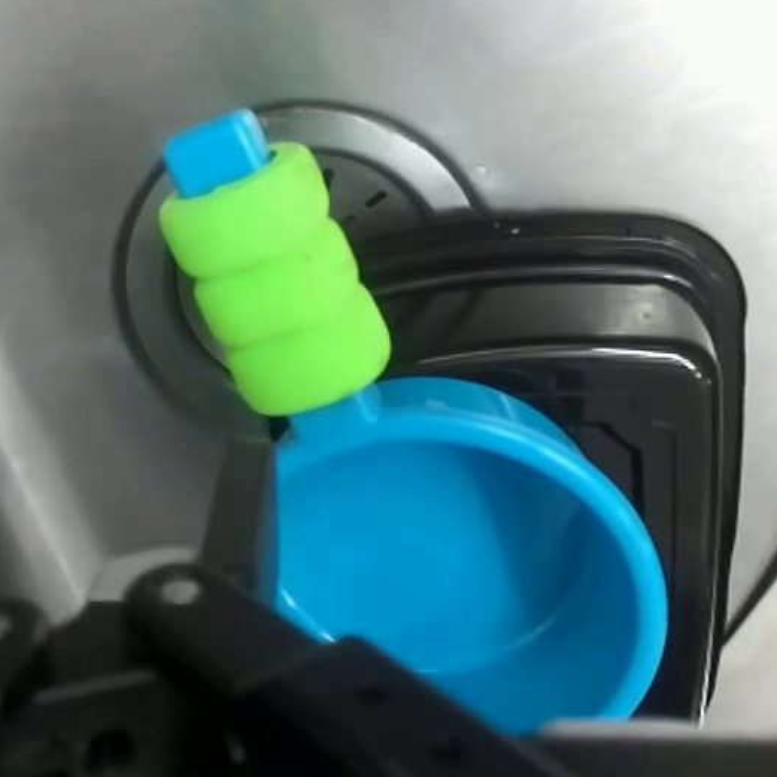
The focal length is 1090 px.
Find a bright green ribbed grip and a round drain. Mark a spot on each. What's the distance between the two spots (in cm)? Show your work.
Bright green ribbed grip: pixel (282, 297), depth ~ 22.6 cm
Round drain: pixel (387, 175), depth ~ 31.7 cm
Offset across the image ~ 4.6 cm
Depth offset = 31.7 - 22.6 = 9.1 cm
Distance = sqrt(offset across the image**2 + depth offset**2) = sqrt(4.6**2 + 9.1**2) = 10.2 cm
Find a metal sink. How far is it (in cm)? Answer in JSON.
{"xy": [735, 35], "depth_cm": 30.0}
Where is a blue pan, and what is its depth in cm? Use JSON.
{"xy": [454, 555], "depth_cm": 29.8}
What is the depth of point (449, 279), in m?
0.318
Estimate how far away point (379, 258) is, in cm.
32.4
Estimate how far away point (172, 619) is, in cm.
11.0
